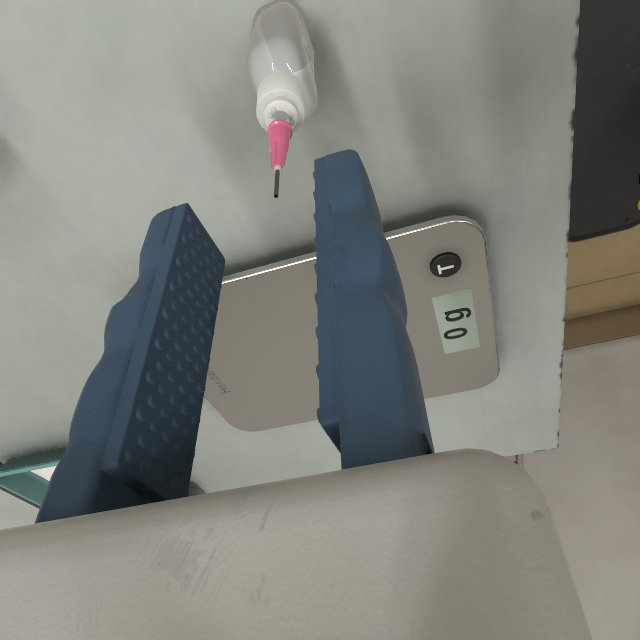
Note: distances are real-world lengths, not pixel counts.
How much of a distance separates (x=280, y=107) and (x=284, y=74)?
15 millimetres

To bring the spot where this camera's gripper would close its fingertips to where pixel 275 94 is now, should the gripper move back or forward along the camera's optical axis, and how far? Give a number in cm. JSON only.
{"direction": "forward", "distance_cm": 3.3}

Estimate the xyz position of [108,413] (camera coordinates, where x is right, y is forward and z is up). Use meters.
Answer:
(-0.038, 0.091, -0.017)

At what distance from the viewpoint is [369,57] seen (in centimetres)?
22.1

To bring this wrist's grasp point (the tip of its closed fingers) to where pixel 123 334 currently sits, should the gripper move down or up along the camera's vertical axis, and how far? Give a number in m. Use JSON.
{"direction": "down", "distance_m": 0.036}

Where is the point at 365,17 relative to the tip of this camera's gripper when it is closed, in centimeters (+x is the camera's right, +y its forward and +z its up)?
(1.7, 7.6, 9.3)

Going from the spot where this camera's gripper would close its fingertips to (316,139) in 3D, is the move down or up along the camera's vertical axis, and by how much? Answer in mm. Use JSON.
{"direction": "up", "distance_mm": 56}

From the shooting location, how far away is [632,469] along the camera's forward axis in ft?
3.932

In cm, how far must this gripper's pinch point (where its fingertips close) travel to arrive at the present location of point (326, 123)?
12.7

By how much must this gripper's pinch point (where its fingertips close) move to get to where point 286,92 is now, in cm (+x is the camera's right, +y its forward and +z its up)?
(-1.2, 3.3, 4.2)

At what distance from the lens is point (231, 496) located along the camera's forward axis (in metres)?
0.061

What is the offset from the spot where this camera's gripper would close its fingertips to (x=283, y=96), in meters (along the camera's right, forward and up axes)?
(-0.014, 0.033, 0.041)

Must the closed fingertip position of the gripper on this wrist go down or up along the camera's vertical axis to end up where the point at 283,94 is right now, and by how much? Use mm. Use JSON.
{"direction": "up", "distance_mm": 41}

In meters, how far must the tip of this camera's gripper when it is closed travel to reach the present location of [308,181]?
0.140

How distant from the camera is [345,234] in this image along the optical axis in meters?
0.100

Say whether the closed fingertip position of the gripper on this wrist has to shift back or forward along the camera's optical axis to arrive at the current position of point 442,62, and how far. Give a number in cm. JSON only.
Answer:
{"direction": "forward", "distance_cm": 9.1}

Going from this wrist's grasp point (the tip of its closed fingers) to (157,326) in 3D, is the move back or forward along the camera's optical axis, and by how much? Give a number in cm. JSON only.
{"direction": "back", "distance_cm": 2.8}

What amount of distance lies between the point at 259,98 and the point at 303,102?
0.015 m

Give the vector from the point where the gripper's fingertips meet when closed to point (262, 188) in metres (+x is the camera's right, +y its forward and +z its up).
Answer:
(-0.032, 0.137, 0.037)
